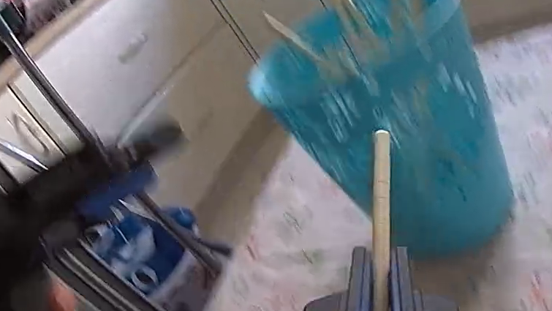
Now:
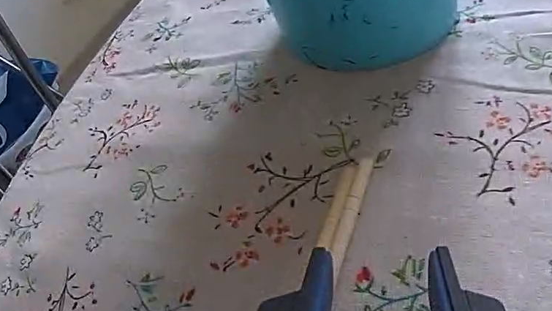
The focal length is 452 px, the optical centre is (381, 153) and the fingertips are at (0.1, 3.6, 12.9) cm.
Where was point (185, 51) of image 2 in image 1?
[312, 242]
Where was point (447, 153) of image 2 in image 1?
out of view
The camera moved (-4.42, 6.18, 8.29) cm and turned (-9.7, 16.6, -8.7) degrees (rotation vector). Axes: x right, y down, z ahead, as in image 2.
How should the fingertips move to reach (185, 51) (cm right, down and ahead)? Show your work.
In image 1: (312, 242)
Lens distortion: too large to triangulate
Depth by eye ≈ 26.7 cm
Right of the camera ≈ -12.7 cm
Down from the camera ≈ -6.6 cm
Offset = (right, down, depth) − fingertips = (-12.7, -6.6, 26.7) − (0.1, 3.6, 12.9) = (-12.8, -10.2, 13.8) cm
Would closing now pinch that exact spot? no
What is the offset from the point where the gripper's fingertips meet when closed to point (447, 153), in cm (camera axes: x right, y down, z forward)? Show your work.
In image 1: out of view, so can't triangulate
Depth by eye ≈ 18.1 cm
Right of the camera = (x − centre x) × depth ÷ focal length = (447 − 381) × 18.1 ÷ 452 = 2.6 cm
Down from the camera = (y − centre y) × depth ÷ focal length = (153 − 153) × 18.1 ÷ 452 = 0.0 cm
Offset = (right, down, depth) − fingertips = (2.6, 0.0, 18.1) − (0.1, 3.6, 12.9) = (2.5, -3.6, 5.2) cm
Would closing now pinch that exact spot? no
